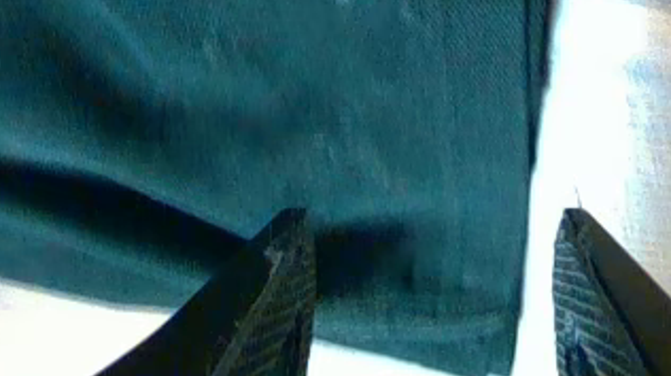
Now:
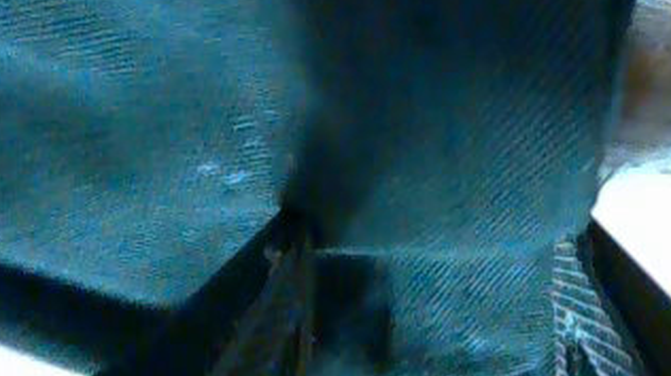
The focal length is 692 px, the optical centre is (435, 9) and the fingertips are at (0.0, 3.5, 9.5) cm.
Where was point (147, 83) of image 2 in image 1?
[287, 96]
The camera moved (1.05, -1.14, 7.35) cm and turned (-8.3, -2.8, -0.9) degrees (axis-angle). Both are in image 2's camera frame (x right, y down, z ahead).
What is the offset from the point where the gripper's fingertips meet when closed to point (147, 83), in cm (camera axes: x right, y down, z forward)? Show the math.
In image 1: (287, 96)
Lens distortion: small
Corrected for the turn = (287, 96) rotated by (8.3, 2.8, 0.9) degrees = (322, -7)
Disparity in x = 322 − 147 = 175 px
Pixels from centre = 322 − 435 = -113 px
Depth = (focal length × move right − pixels from centre × move ahead) / disparity = (692 × 1.05 − (-113) × 7.35) / 175 = (726.6 − (-830.55)) / 175 = 1557.15 / 175 = 8.9 cm
Right of the camera = (x − centre x) × depth / focal length = (147 − 435) × 8.9 / 692 = -3.7 cm
Down from the camera = (y − centre y) × depth / focal length = (83 − 9) × 8.9 / 692 = 1.0 cm
From the fingertips = (right, down, depth) − fingertips = (-3.7, 1.0, 8.9) − (0.0, 3.5, 9.5) = (-3.7, -2.5, -0.6) cm
Between the fingers? no
